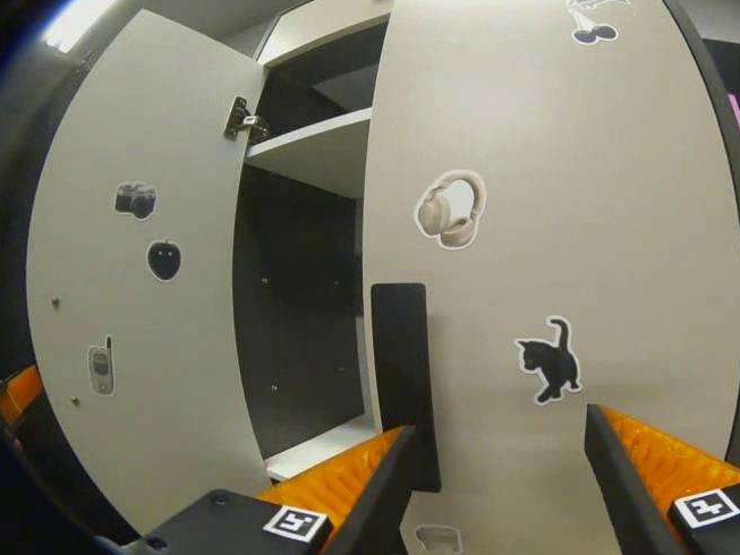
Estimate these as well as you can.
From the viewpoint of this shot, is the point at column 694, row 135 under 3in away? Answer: no
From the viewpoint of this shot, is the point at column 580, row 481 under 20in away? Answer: yes
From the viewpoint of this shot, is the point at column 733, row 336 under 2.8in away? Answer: no
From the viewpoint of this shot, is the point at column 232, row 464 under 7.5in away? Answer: no
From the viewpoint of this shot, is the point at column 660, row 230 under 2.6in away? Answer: no
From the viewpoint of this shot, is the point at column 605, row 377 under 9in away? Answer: yes
